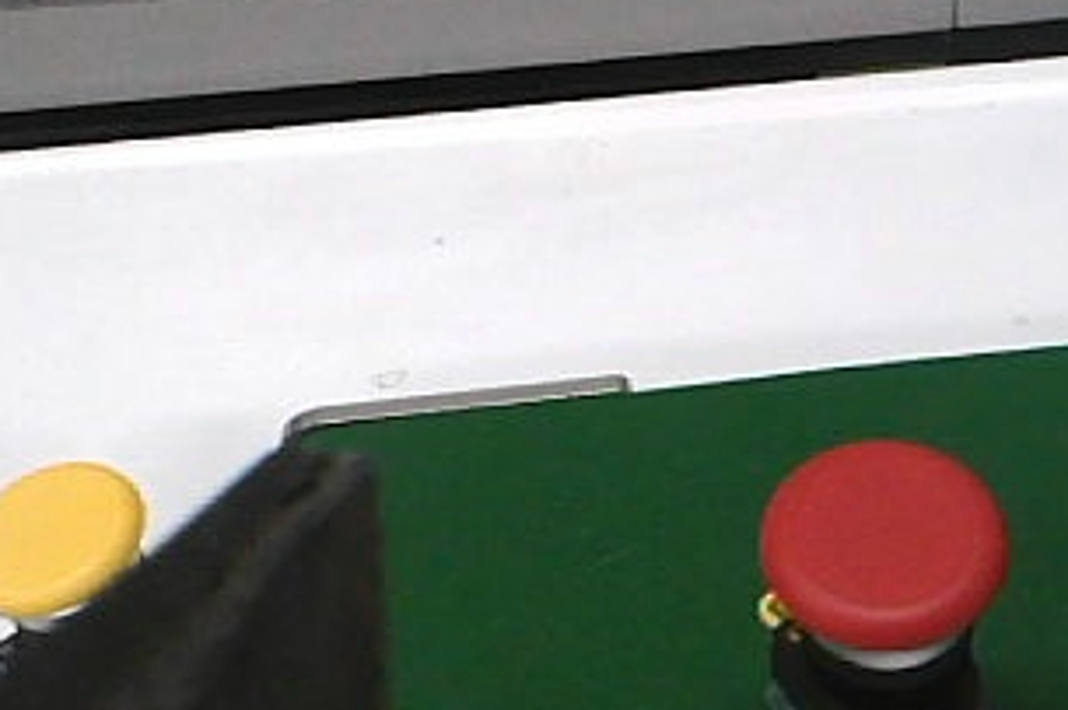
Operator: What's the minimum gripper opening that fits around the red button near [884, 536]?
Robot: Approximately 3.8 cm.
